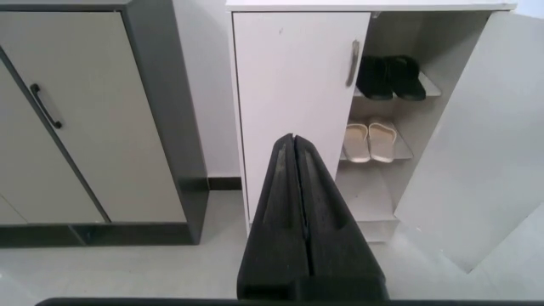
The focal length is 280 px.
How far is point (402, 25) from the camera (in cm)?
75.5
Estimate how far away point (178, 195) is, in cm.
79.2
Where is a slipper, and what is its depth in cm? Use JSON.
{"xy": [382, 132], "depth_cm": 84.4}
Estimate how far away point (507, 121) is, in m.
0.54
